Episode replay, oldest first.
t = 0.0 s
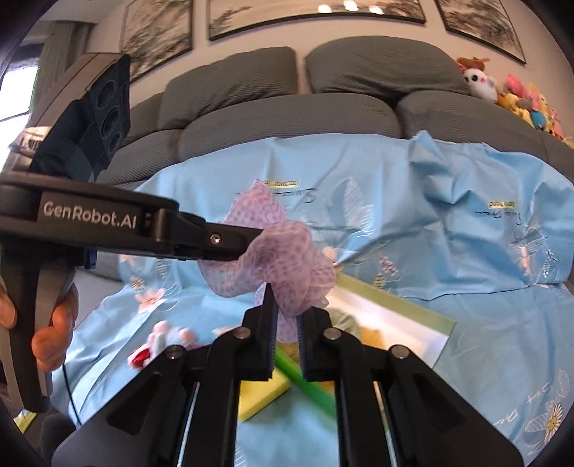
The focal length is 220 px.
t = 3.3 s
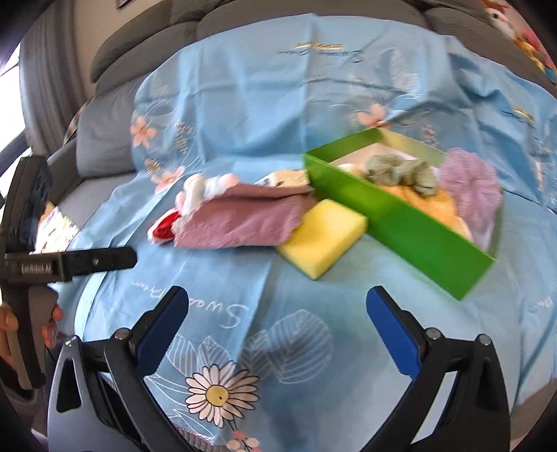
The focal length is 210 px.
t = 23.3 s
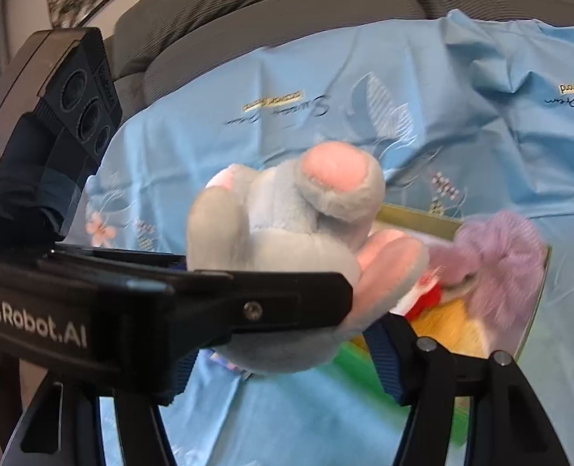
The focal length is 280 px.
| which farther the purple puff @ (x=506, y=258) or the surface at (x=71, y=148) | The purple puff @ (x=506, y=258). |
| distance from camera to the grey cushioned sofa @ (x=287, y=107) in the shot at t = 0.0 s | 0.562 meters. |
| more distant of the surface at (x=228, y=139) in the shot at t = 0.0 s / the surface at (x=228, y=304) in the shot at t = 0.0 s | The surface at (x=228, y=139) in the shot at t = 0.0 s. |
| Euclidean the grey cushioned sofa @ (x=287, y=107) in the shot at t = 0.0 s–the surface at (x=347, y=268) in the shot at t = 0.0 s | 0.470 meters. |
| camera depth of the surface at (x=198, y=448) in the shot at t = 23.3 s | 0.197 meters. |
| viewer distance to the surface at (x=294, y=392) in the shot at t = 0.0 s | 0.253 meters. |
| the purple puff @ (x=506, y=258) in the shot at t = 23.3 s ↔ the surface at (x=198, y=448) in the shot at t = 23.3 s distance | 0.349 meters. |
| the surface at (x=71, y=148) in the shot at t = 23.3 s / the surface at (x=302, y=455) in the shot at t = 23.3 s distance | 0.259 meters. |
